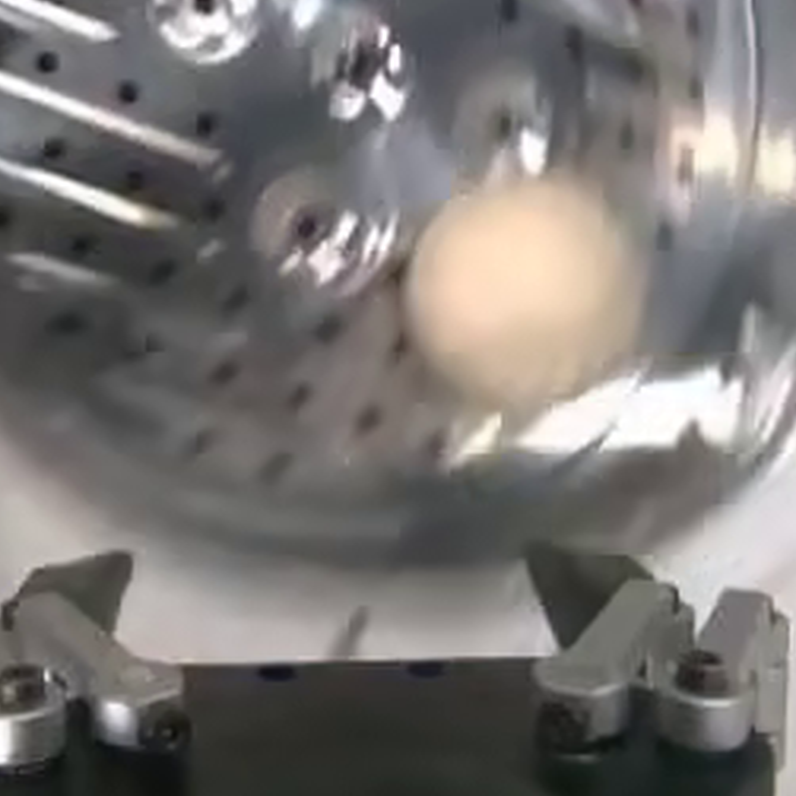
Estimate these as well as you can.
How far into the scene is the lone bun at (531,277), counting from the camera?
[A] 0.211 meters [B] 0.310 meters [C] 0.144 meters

B

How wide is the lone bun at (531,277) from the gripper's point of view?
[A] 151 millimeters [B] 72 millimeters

B

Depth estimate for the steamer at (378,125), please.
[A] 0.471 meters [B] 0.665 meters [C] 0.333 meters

C

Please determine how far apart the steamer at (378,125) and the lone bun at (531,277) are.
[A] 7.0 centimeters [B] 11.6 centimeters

A

